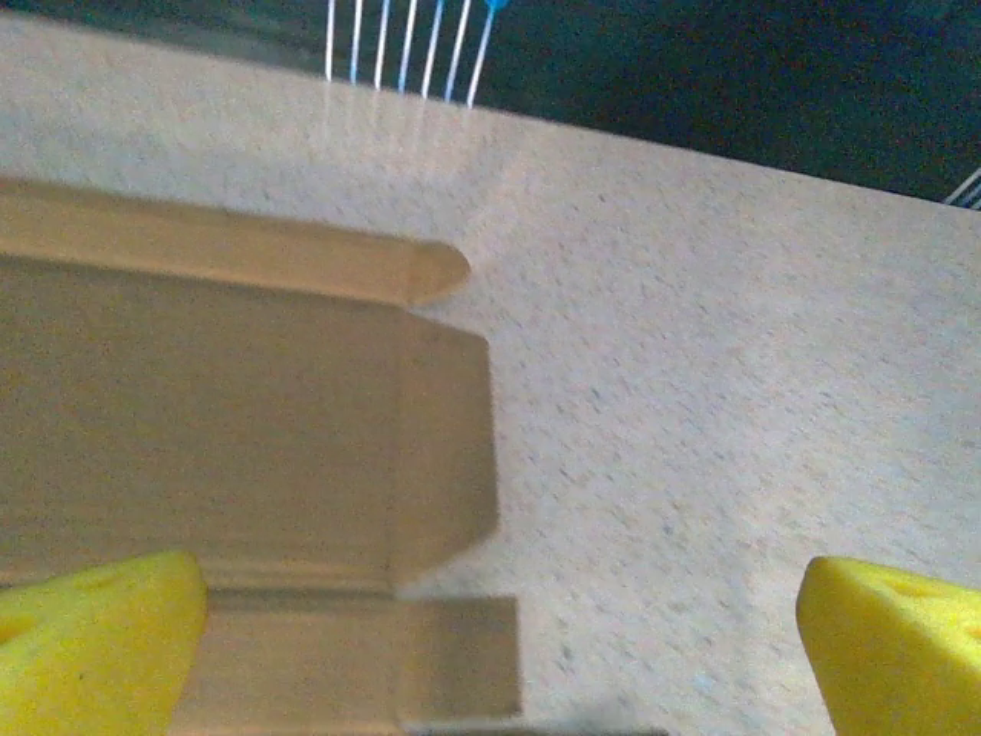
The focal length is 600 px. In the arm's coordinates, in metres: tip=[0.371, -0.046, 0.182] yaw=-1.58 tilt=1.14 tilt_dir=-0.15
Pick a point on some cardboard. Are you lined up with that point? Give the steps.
Cardboard: at (200, 399)
Going straight down, the gripper lands at: (372, 719)
Gap right in the image ≈ -0.097 m
Gap up in the image ≈ 0.127 m
Image right, in the arm's axes = (cos(yaw), sin(yaw)) = (cos(-1.58), sin(-1.58)) = (-0.009, -1.000)
Image up, in the arm's axes = (-sin(yaw), cos(yaw)) = (1.000, -0.009)
Move = gap right * image right + gap up * image up = -0.097 * (-0.009, -1.000) + 0.127 * (1.000, -0.009) = (0.128, 0.096) m
New position = tip + move = (0.371, -0.046) + (0.128, 0.096) = (0.499, 0.050) m
Length of the move = sqrt(0.128^2 + 0.096^2) = 0.160 m
Lined up (within 0.02 m)? 0.160 >= 0.02, so no
